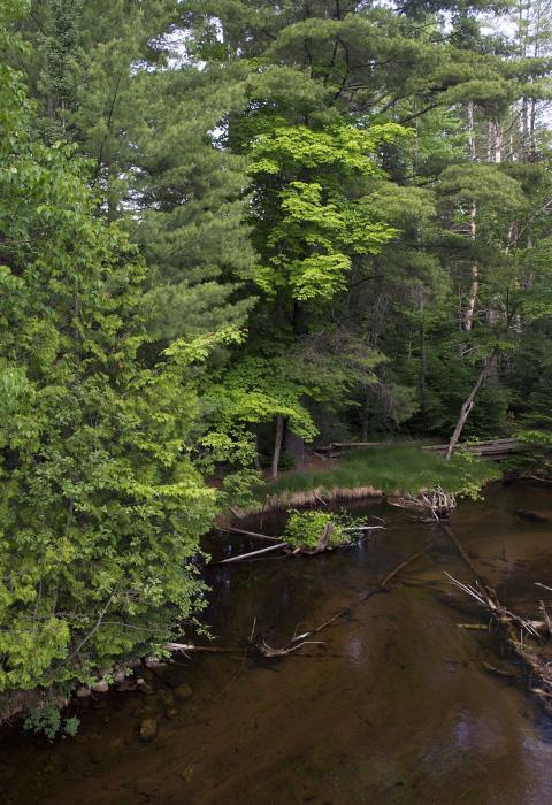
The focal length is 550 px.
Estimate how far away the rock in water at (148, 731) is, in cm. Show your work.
Edge pixels: (148, 718), (148, 742)
Real size ≈ 26.5 cm
Size in pixels = 742 − 718 = 24 px
Distance from the camera = focal length × real size ÷ size in pixels = 550 × 26.5 ÷ 24 = 607.3 cm
